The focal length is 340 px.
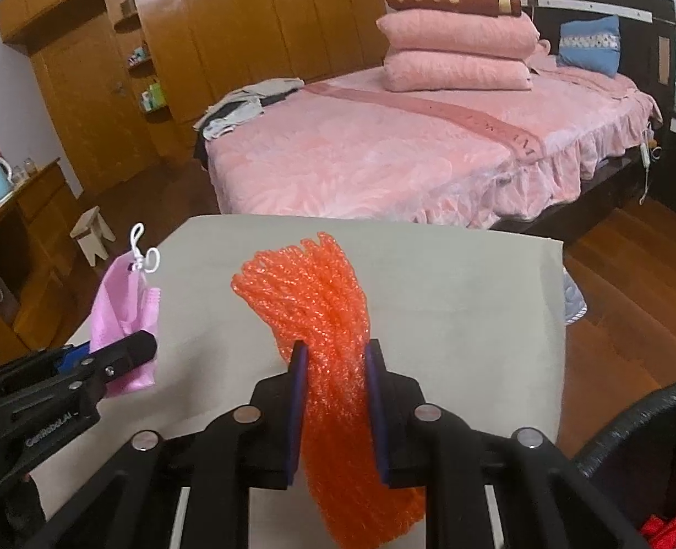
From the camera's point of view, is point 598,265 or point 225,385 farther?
point 598,265

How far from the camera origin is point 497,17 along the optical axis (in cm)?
87.3

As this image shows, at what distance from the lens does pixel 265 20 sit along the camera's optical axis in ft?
7.816

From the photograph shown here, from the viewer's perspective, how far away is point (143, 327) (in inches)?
6.91

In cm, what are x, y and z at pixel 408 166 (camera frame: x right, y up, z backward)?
(14.8, 22.6, -67.7)

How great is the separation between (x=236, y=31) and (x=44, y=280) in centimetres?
253.0

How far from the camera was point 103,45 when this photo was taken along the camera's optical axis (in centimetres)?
218.9

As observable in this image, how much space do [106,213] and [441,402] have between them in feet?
10.367

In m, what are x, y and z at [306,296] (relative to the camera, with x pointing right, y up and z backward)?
(-0.012, -0.009, -0.134)

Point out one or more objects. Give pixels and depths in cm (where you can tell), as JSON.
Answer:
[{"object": "low wooden cabinet", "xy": [22, 218]}, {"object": "table", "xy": [473, 318], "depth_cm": 28.8}, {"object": "black trash bin", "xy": [610, 444]}, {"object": "small stool", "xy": [93, 231], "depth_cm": 165.9}, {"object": "pink bed", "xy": [390, 146], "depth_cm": 76.3}, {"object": "orange foam net", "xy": [319, 306]}]

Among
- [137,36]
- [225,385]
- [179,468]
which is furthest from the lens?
[137,36]

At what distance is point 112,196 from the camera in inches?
112.25

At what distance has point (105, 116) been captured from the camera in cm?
261.5

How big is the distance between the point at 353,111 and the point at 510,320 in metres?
1.022

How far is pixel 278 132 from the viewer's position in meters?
1.056

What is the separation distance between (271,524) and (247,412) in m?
0.175

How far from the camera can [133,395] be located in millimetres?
292
